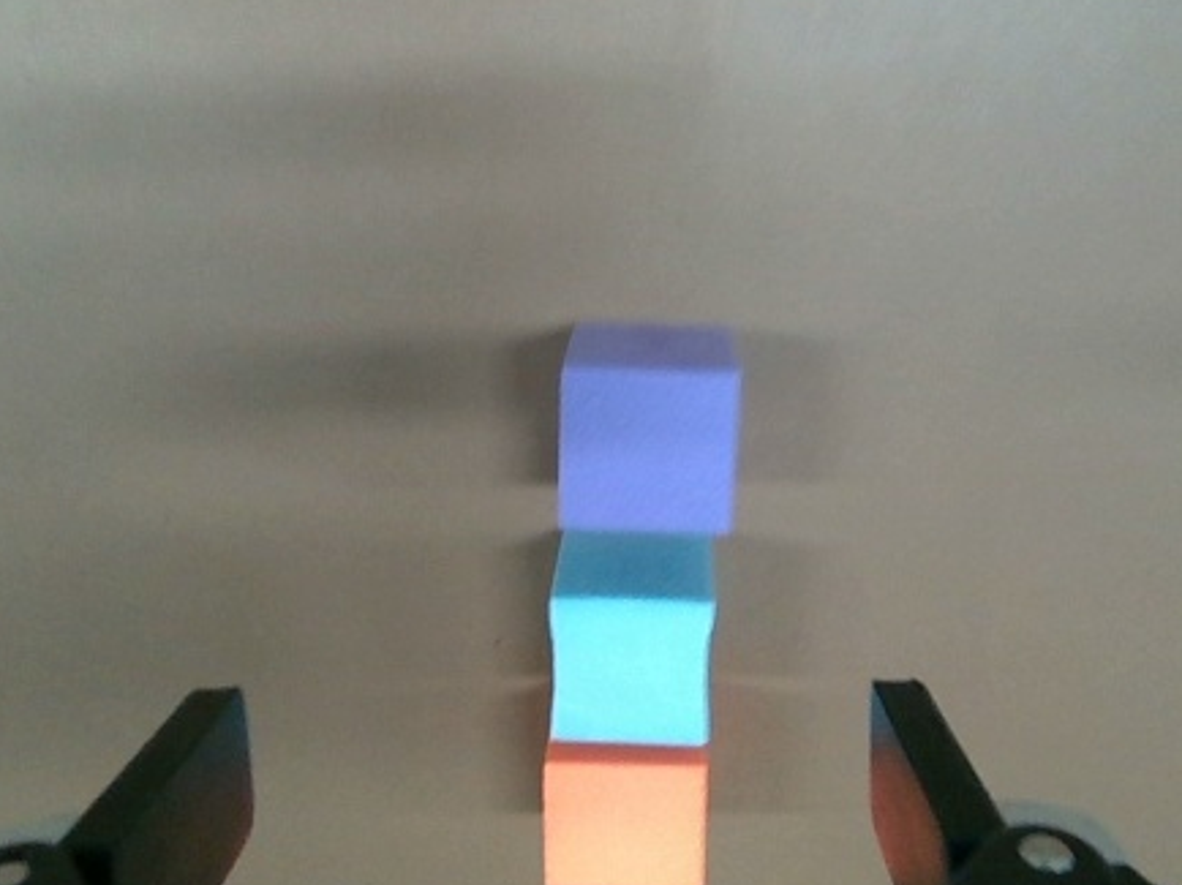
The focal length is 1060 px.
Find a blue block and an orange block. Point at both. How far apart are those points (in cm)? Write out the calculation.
Blue block: at (633, 597), depth ≈ 39.0 cm
Orange block: at (627, 810), depth ≈ 40.8 cm
Difference across the image ≈ 8.8 cm
Depth difference = 40.8 - 39.0 = 1.8 cm
Straight-line distance = √(difference across the image² + depth difference²) = √(8.8² + 1.8²) = 9.0 cm
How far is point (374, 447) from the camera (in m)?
0.44
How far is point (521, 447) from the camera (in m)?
0.43
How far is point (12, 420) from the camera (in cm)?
43.9
